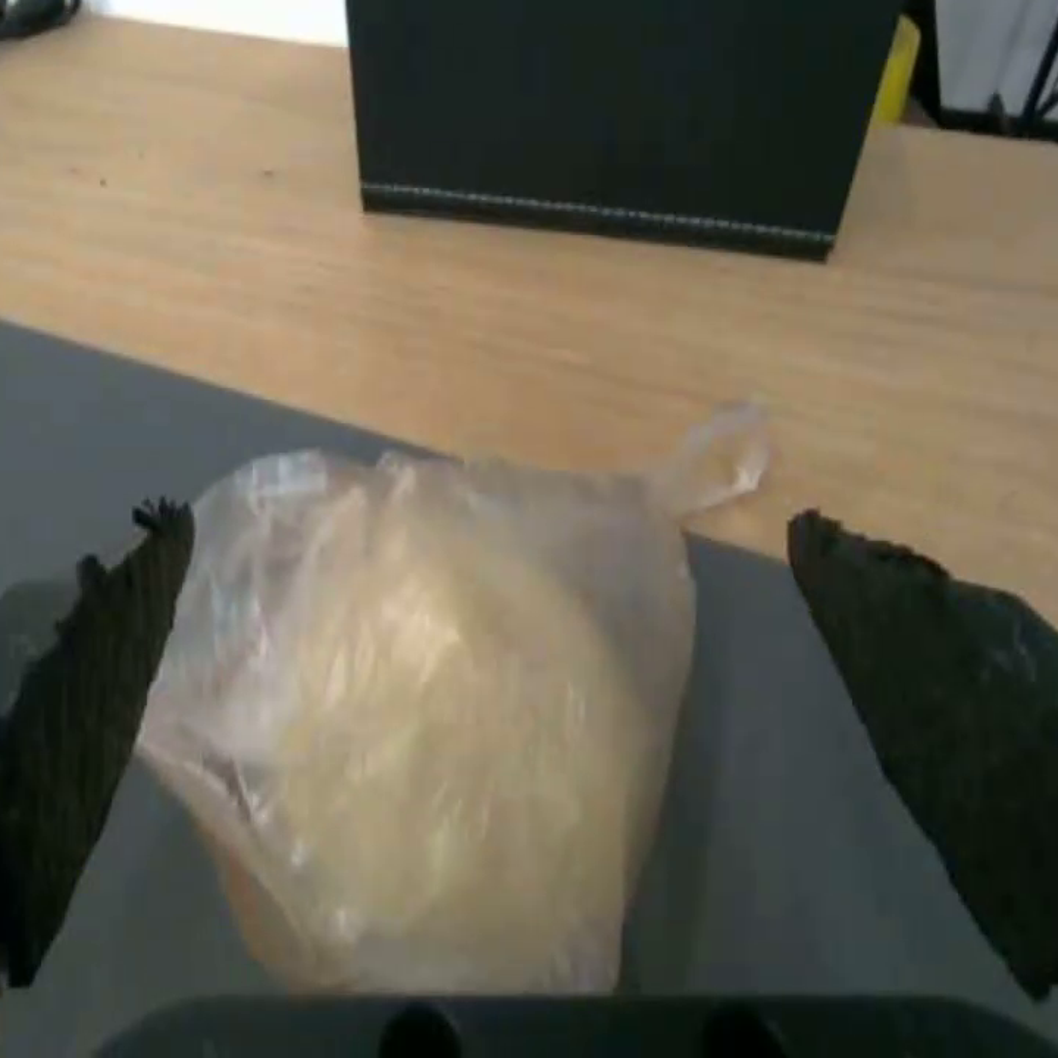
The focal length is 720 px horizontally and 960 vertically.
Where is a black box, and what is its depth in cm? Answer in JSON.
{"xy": [620, 116], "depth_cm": 27.3}
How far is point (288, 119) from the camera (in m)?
0.39
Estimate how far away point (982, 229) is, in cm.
29.1
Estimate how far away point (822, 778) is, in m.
0.16
